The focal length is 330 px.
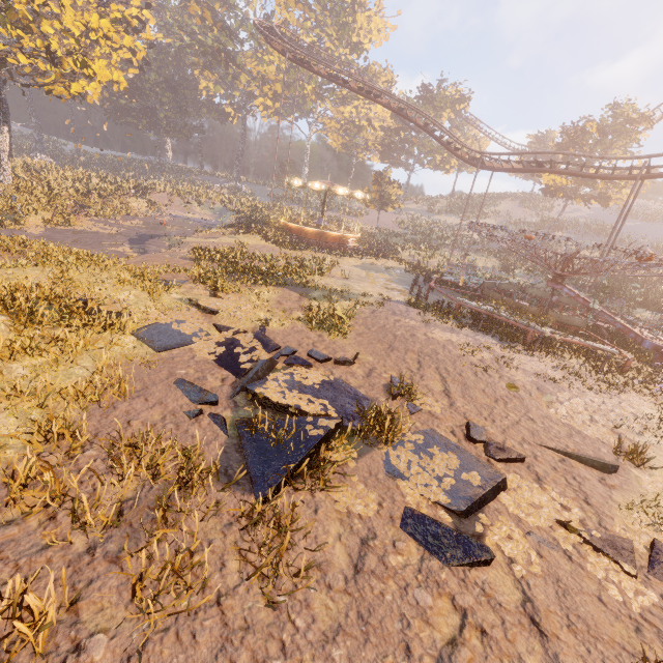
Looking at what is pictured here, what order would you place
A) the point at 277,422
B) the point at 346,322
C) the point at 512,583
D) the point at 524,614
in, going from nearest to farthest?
1. the point at 524,614
2. the point at 512,583
3. the point at 277,422
4. the point at 346,322

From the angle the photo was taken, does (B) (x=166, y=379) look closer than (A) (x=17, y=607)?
No

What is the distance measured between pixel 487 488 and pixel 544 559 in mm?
1080

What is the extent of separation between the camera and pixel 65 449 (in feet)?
15.7

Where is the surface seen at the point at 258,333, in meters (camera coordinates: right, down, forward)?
(-2.09, 0.04, 9.51)

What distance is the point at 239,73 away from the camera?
53.5 meters

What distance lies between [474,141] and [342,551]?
7905 centimetres

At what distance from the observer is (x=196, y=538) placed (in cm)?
394

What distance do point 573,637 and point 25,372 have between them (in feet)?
30.1

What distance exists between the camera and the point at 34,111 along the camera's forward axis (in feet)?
166

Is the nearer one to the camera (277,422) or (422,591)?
(422,591)

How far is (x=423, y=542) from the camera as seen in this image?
14.5 ft

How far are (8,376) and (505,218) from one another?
66.4 m

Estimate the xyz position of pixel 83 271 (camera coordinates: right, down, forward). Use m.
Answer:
(-7.78, -1.87, 10.39)

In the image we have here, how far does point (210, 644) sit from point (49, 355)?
6.38m

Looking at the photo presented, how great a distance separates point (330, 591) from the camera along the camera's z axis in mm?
3676

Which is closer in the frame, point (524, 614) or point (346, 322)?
point (524, 614)

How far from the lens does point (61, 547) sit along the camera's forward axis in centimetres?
358

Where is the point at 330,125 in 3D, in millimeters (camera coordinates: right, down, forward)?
(-94, -37296, 60125)

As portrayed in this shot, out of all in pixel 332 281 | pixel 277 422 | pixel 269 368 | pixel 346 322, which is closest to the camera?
pixel 277 422

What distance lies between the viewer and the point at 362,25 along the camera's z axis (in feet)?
177

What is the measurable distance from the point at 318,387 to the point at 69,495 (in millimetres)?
4440

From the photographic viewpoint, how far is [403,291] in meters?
18.5
